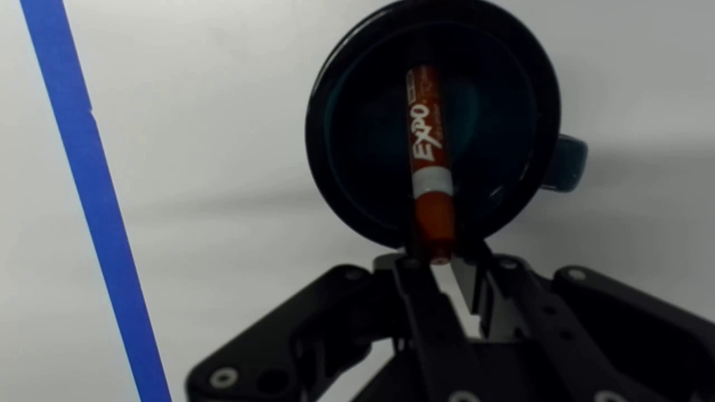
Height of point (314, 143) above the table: 3.4 inches
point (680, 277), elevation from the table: 0.0 inches
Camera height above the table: 10.0 inches
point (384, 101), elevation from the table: 0.8 inches
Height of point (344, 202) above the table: 3.3 inches
